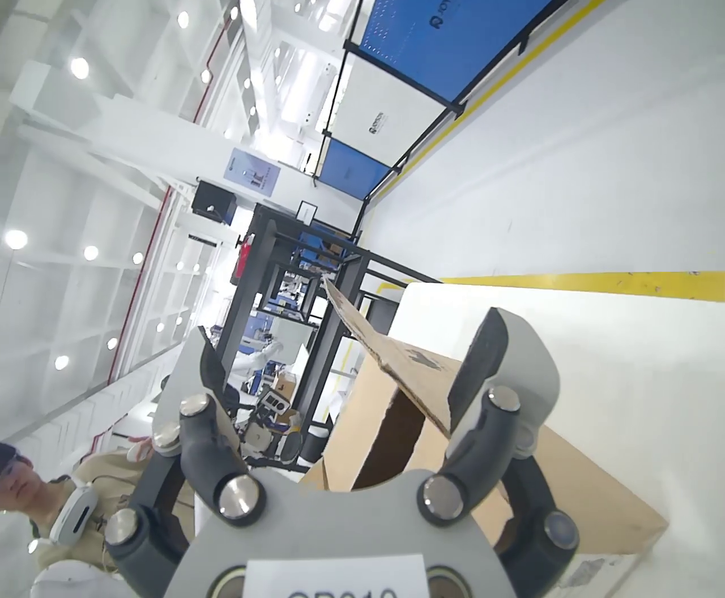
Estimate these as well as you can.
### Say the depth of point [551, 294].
13.0 inches

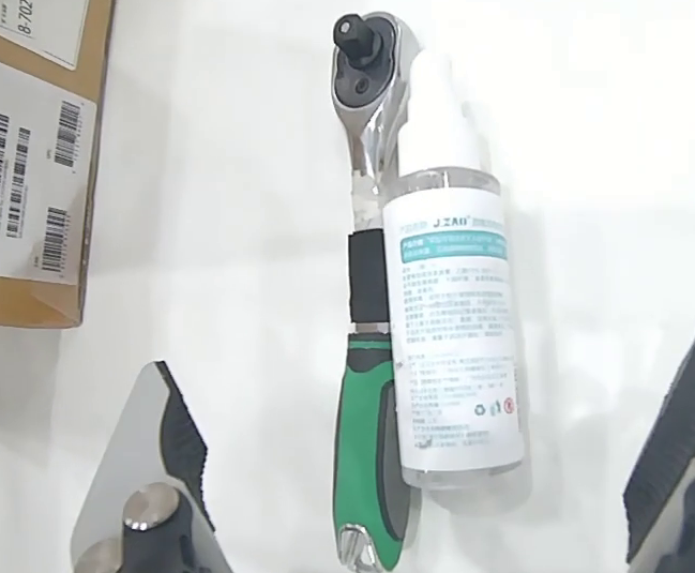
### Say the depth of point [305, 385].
8.9 inches

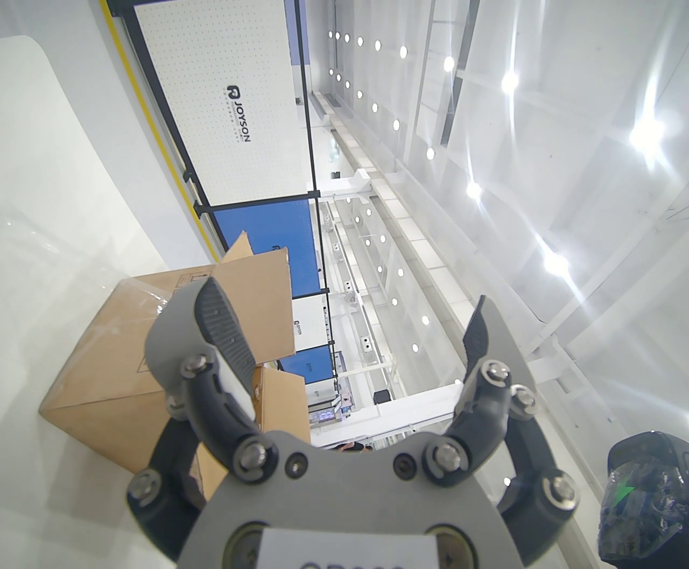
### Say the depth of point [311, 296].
145.9 inches

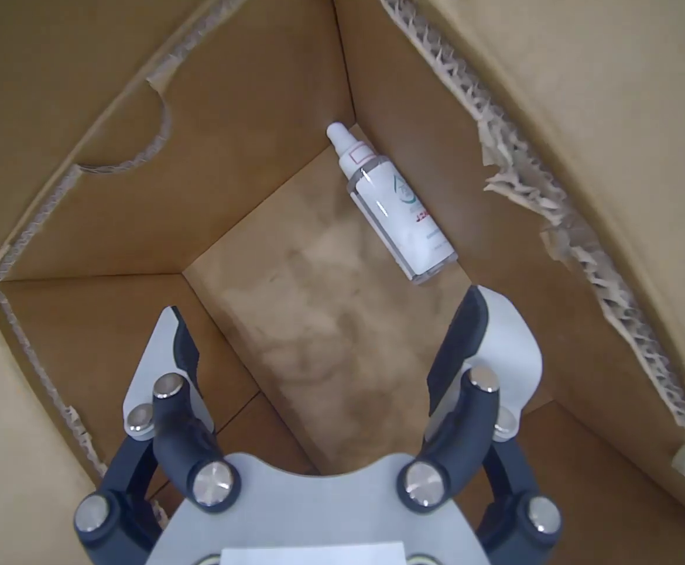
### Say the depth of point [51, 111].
3.5 inches

